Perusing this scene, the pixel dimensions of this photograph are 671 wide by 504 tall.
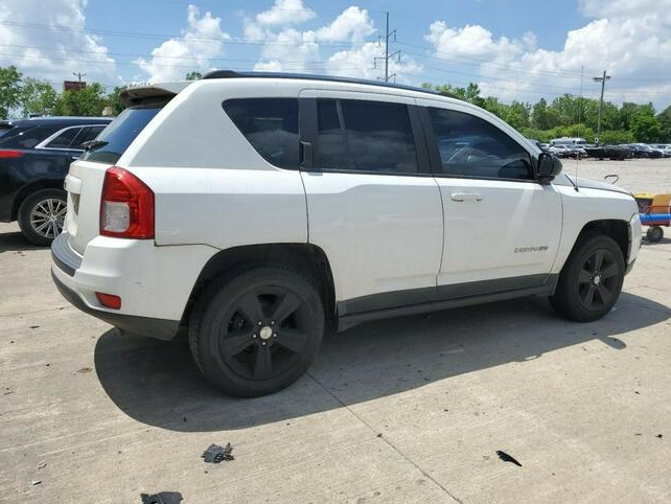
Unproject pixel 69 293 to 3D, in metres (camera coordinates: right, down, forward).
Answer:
(-1.60, 0.25, 3.30)

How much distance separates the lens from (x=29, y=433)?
301 cm

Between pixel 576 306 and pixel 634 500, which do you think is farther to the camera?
pixel 576 306

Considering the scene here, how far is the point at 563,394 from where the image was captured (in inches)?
141

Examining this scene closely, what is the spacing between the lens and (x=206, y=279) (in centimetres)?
327

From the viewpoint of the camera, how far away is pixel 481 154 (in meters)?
4.25

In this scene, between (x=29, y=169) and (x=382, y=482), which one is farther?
(x=29, y=169)

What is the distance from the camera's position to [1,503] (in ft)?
8.01

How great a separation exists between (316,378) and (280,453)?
0.94m

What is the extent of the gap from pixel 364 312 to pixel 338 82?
157 centimetres

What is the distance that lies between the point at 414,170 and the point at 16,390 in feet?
9.78

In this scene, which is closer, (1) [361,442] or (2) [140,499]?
(2) [140,499]

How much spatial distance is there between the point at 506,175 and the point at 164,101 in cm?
260

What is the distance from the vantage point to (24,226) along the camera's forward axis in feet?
24.9

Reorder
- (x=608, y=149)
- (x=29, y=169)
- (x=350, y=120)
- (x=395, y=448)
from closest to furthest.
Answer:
1. (x=395, y=448)
2. (x=350, y=120)
3. (x=29, y=169)
4. (x=608, y=149)

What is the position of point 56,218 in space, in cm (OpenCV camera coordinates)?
(-393, -48, 774)

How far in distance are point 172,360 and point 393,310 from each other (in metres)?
1.64

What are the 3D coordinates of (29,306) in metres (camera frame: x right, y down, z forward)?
(-2.86, 0.51, 5.13)

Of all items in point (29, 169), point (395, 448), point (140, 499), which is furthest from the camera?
point (29, 169)

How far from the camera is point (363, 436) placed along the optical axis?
305cm

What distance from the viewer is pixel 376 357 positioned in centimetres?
416

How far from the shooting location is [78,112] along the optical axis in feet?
251

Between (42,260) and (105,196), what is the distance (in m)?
4.69
